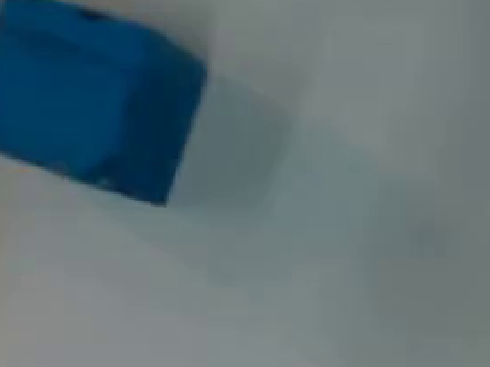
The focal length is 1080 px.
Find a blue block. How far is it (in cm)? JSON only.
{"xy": [84, 93], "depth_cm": 31.1}
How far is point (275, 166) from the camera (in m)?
0.347
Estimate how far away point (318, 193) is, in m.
0.343
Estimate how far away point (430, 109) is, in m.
0.336
